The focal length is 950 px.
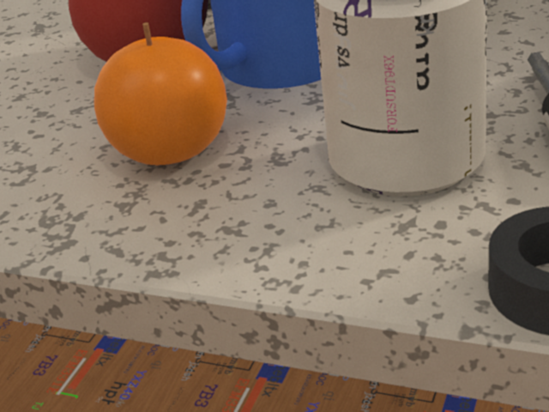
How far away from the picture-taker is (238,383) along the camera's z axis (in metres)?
1.545

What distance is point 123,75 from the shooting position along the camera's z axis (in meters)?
0.419

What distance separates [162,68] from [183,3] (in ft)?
0.193

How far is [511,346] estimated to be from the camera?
322 millimetres

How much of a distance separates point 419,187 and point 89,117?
0.196 metres

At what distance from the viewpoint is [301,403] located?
4.888ft

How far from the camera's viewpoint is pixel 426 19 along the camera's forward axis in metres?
0.356

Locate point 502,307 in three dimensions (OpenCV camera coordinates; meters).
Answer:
(0.080, 0.036, 0.333)

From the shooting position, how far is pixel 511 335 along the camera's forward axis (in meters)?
0.325

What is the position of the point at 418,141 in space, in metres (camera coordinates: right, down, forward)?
(0.058, -0.026, 0.384)

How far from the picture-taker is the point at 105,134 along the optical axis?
1.428 feet

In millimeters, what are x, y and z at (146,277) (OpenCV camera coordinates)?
(-51, 28, 377)

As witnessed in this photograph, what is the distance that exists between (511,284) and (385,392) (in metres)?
1.201

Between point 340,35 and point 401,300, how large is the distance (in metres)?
0.106

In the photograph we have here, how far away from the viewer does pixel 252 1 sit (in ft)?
1.583

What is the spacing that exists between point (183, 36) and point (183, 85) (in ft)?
0.366

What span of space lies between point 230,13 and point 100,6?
0.070 metres

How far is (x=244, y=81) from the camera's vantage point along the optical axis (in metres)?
0.512
